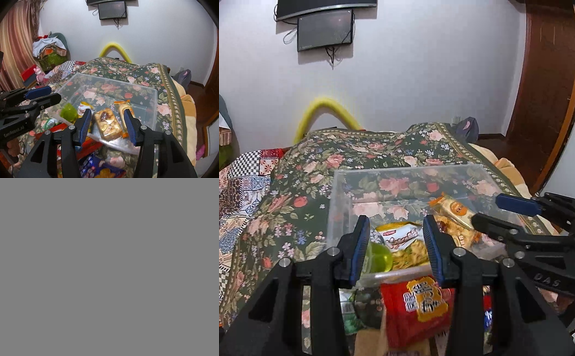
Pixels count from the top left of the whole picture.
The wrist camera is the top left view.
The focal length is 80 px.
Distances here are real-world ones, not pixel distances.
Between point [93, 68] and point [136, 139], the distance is 41.5 cm.
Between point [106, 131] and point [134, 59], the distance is 131.7 cm.
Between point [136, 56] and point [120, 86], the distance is 119.6 cm.
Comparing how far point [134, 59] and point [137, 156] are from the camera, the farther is point [134, 59].
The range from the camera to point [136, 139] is 6.2 cm.
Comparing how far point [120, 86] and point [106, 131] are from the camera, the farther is point [120, 86].
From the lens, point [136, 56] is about 121.3 cm away.
